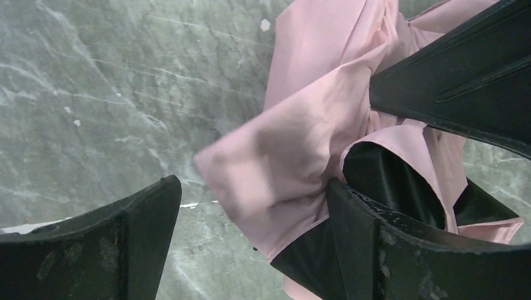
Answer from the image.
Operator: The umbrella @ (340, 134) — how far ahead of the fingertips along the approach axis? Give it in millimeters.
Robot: 7 millimeters
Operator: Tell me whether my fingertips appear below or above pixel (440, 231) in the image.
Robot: Above
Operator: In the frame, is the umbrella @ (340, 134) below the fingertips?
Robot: No
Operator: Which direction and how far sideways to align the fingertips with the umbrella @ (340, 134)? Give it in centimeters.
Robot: Right 4.2 centimeters
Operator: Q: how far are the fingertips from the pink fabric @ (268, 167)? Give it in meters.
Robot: 0.025 meters
